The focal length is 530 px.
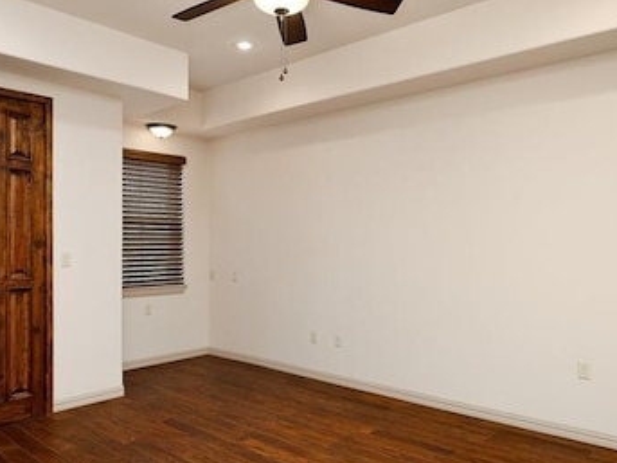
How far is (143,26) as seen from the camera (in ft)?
13.6

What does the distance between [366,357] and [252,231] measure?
77.4 inches

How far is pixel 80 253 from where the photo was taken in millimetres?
4395

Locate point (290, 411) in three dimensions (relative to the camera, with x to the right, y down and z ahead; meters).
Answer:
(-0.15, 1.46, 4.24)

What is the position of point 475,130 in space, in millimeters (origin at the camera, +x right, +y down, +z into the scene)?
(1326, -792, 4233)

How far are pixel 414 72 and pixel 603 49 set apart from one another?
1.27 m

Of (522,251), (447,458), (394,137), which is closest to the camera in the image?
(447,458)

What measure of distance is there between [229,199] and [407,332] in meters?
2.73

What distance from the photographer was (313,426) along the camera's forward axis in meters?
3.90

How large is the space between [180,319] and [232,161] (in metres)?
1.94

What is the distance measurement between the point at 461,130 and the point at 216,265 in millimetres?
3327

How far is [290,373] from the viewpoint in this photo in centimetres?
548

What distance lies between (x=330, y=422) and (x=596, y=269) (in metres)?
2.19

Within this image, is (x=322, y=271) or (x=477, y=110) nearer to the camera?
(x=477, y=110)

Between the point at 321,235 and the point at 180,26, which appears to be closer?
the point at 180,26

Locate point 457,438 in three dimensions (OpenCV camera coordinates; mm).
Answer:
(1050, 1457, 3667)

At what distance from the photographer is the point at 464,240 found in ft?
14.0

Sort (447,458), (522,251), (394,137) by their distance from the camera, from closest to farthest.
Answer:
(447,458)
(522,251)
(394,137)

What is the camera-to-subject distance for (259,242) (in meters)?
5.87

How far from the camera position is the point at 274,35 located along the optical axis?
14.2 feet

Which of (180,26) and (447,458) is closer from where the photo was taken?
(447,458)

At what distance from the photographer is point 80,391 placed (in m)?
4.34

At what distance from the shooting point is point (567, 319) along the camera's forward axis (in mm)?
3721
